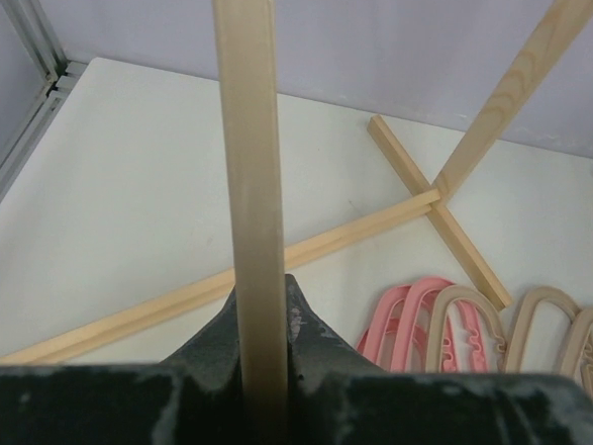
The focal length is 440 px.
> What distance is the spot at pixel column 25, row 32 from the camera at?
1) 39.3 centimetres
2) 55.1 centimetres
2) 55.1 centimetres
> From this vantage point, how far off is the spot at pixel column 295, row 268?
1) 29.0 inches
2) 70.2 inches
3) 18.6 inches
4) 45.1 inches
3) 18.6 inches
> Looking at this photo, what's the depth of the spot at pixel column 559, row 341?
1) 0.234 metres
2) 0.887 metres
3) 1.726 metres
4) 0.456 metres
4) 0.456 metres
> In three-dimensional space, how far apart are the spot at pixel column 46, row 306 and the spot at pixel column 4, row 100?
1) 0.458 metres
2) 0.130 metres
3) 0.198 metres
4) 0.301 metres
4) 0.301 metres
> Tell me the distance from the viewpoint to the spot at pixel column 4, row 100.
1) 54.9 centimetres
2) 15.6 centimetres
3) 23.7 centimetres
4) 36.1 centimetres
1) 54.9 centimetres
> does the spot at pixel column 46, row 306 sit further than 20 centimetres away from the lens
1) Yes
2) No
1) Yes
